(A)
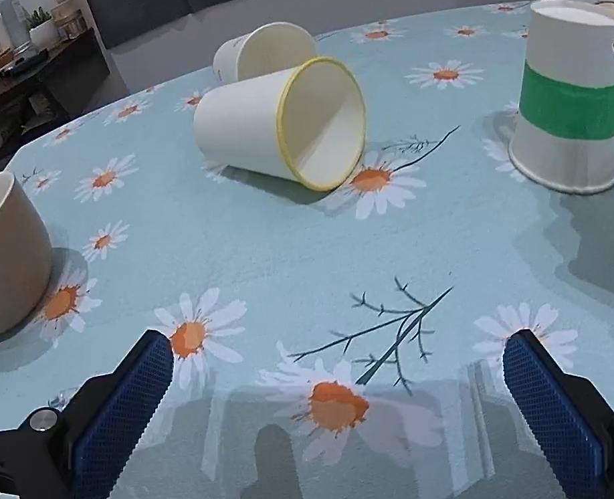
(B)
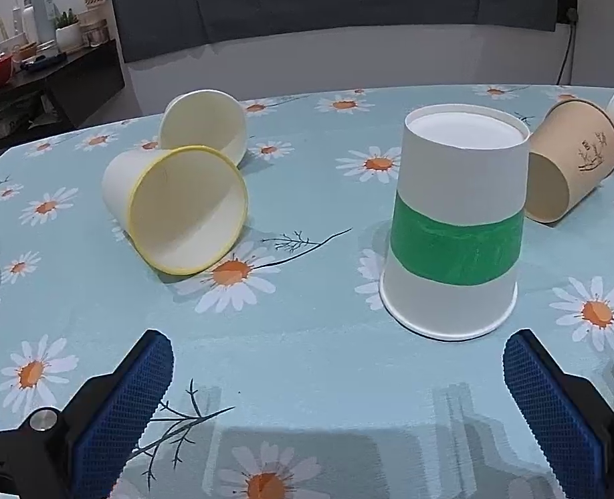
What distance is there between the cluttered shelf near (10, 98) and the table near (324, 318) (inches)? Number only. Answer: 34.1
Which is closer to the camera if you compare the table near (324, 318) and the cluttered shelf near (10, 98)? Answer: table
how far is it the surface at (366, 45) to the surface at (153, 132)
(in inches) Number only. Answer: 26.5
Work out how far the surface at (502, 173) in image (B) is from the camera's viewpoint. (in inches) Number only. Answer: 5.5
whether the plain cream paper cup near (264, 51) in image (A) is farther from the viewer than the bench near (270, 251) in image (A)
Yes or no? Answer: yes
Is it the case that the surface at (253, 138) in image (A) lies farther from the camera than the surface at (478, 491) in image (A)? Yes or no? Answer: yes
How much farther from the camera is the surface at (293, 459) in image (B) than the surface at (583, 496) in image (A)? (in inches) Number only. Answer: 3.5
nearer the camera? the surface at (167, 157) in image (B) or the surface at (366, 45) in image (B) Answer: surface at (167, 157) in image (B)
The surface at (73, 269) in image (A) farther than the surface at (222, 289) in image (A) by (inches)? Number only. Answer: 1.6
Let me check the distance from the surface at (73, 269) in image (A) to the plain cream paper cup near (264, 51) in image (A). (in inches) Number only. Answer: 8.2
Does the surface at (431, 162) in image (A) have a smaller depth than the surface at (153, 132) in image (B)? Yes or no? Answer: yes
